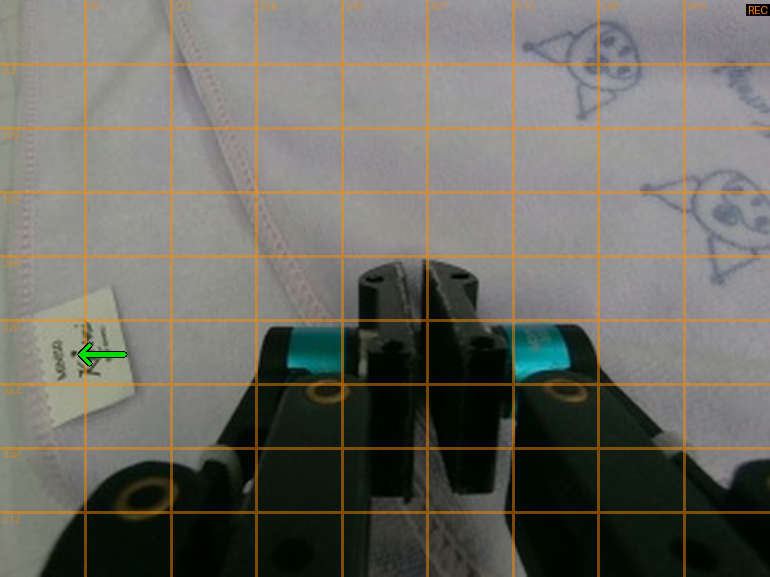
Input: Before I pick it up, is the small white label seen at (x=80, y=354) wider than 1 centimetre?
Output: Yes
